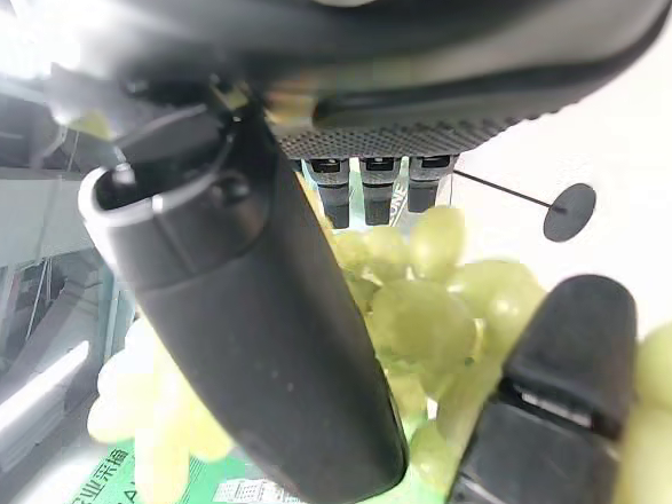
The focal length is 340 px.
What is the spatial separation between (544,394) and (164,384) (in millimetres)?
104

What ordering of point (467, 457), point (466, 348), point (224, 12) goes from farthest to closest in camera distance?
point (466, 348)
point (467, 457)
point (224, 12)

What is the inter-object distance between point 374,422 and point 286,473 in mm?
22

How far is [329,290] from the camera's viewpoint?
66 millimetres

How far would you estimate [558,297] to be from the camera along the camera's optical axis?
0.08 m

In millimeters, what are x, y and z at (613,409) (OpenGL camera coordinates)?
(50, -28, -62)

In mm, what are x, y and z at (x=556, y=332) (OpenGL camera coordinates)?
(47, -17, -73)

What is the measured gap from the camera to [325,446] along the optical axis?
74mm

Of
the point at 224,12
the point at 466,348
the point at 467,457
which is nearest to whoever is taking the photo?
the point at 224,12

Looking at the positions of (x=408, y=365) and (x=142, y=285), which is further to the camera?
(x=408, y=365)

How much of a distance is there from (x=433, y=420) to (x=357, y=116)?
107mm

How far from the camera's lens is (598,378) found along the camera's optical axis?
0.07m

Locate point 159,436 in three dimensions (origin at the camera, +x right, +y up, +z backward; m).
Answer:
(-0.056, -0.059, -0.110)

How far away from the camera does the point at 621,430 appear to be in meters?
0.06

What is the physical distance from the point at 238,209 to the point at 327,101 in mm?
23

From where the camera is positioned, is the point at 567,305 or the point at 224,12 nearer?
the point at 224,12

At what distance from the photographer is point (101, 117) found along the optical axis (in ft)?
0.17

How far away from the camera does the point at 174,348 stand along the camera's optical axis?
0.195 ft

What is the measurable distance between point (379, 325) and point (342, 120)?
7.3 cm

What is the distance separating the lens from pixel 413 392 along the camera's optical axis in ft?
0.40

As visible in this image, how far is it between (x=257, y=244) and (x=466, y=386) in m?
0.09

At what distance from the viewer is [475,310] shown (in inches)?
4.62

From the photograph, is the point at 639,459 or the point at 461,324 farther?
the point at 461,324
